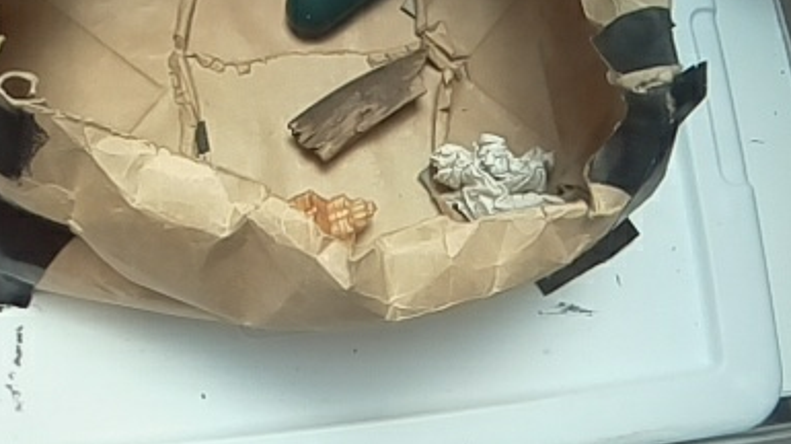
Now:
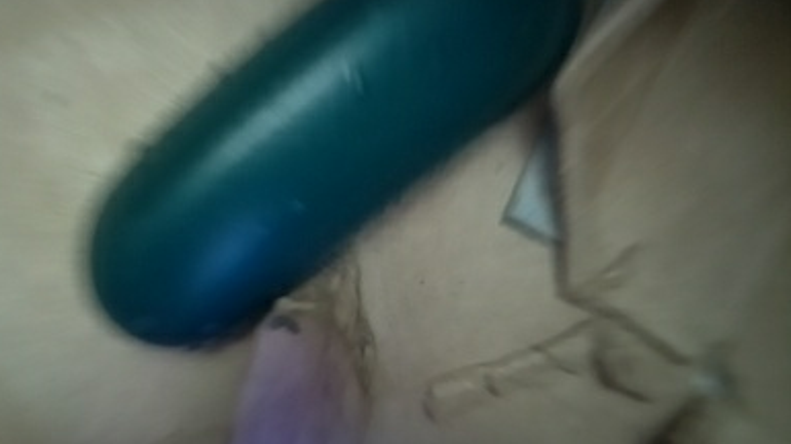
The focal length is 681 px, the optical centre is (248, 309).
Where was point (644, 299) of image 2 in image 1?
[440, 40]
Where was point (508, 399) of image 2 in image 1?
[392, 60]
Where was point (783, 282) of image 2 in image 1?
[488, 47]
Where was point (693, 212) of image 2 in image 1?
[461, 18]
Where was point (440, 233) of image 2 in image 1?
[383, 7]
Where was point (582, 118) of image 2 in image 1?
out of view
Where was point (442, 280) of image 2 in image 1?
[381, 21]
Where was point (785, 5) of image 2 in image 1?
out of view
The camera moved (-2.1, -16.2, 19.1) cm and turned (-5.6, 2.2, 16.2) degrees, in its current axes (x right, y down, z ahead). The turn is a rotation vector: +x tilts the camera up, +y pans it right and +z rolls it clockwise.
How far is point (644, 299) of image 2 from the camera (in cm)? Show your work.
Same point in image 1: (440, 40)
Lens distortion: too large to triangulate
Depth ≈ 9.1 cm
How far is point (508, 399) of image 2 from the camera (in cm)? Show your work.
Same point in image 1: (392, 60)
Lens distortion: small
Corrected for the turn = (392, 60) rotated by (5.6, -2.2, -16.2) degrees = (284, -44)
Shift in y = -44 - 399 = -443 px
Pixels from centre = -44 - 309 = -353 px
Depth = (focal length · move down - pixels from centre · move ahead) / shift = (681 · (-16.2) - (-353) · 19.1) / (-443) = (-11032.2 - (-6742.3)) / (-443) = -4289.9 / (-443) = 9.7 cm
